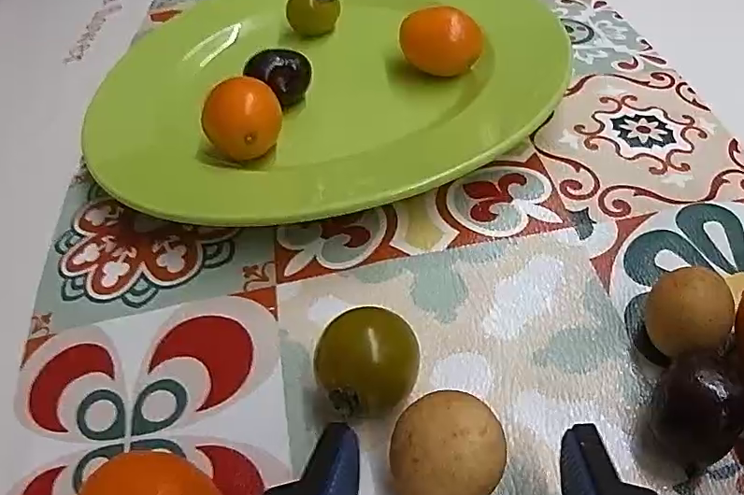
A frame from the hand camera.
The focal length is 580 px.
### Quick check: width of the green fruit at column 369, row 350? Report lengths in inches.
1.0 inches

